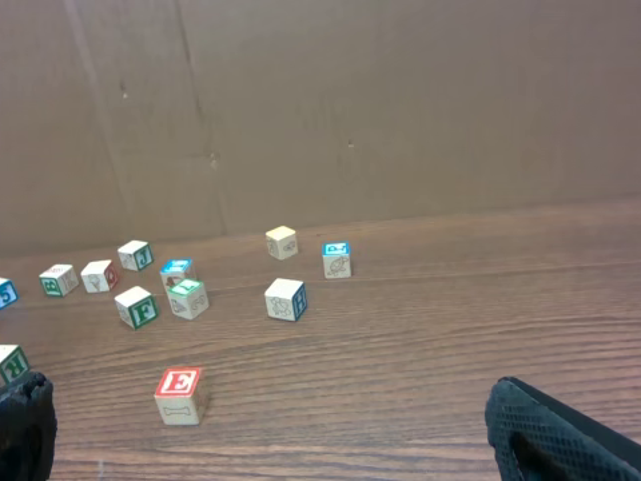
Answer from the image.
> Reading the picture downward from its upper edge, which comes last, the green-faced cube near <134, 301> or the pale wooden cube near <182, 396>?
the pale wooden cube
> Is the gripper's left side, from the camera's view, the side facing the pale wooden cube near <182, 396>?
yes
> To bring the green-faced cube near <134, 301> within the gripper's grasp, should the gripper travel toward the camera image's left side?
yes
